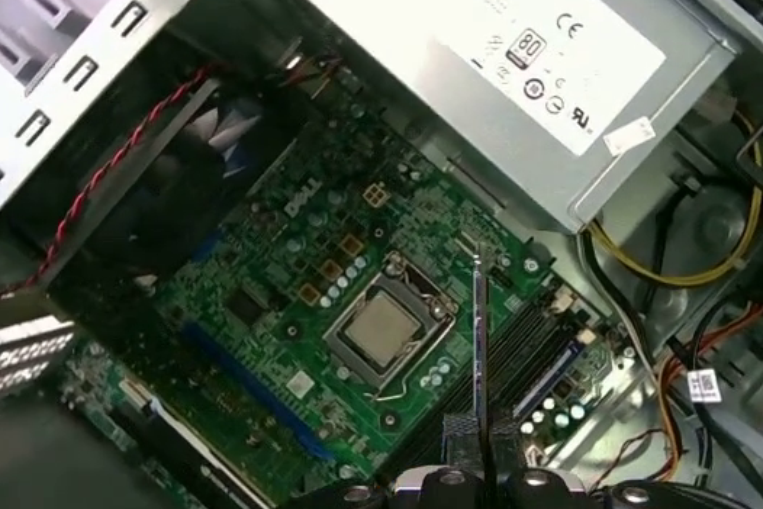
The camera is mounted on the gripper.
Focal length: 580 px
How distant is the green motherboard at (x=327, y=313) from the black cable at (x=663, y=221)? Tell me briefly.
Roughly 199mm.
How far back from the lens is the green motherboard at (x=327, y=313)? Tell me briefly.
I'd estimate 326mm.
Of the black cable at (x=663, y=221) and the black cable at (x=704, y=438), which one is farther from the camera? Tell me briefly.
I think the black cable at (x=663, y=221).
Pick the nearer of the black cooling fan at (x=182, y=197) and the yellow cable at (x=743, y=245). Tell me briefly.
The black cooling fan is the nearer one.
